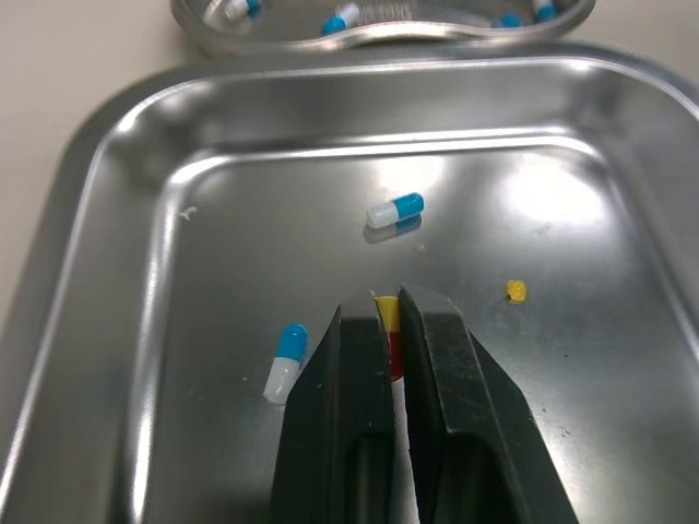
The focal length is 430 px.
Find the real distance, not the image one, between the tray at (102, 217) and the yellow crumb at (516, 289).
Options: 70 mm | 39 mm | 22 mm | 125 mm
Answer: 125 mm
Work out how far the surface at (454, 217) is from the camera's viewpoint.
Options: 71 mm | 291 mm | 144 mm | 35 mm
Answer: 144 mm
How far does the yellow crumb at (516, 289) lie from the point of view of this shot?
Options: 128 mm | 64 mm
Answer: 128 mm
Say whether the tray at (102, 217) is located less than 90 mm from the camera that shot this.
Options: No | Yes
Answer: No
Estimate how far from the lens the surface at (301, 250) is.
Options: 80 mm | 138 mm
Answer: 138 mm
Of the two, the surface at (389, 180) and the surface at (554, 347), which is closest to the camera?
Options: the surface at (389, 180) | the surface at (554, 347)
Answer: the surface at (554, 347)
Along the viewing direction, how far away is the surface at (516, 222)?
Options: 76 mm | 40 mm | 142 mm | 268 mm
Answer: 142 mm
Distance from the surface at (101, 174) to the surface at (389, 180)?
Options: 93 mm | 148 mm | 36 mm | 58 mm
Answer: 93 mm
